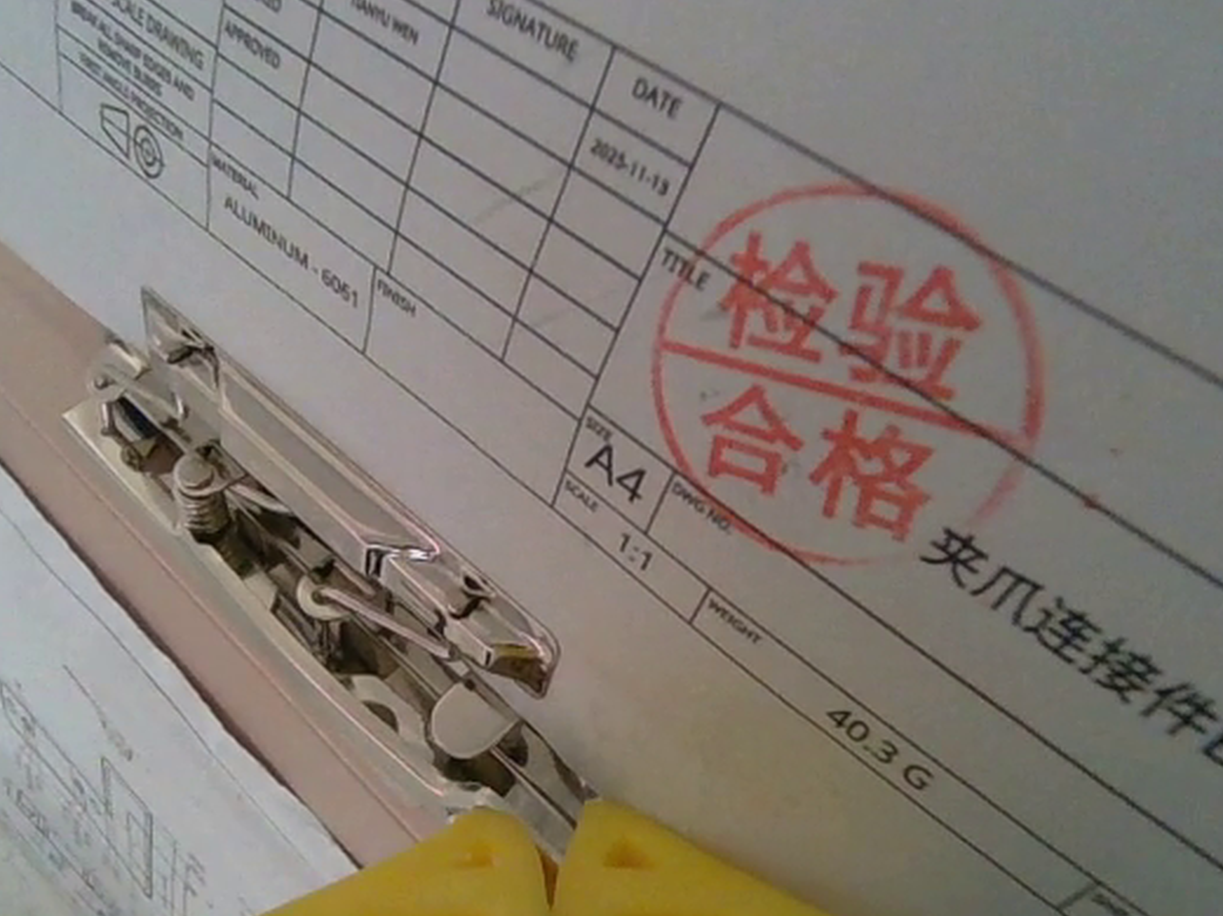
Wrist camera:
Subtracting the camera distance of the metal clip from that of the red stamp, is the result negative or positive?
(1) negative
(2) positive
Answer: 1
Between saying the red stamp is on the photo's right and saying it is on the photo's left, which is accurate, the first or the second?
(1) the first
(2) the second
Answer: 1
To tow the metal clip closer to the centre of the photo, which side of it should the rope be tied to, left or right?
(1) right
(2) left
Answer: 1
An arm moving in from the image's left side grabs the first object it reaches horizontally. Which is it, the metal clip or the red stamp?
(1) the red stamp
(2) the metal clip
Answer: 2
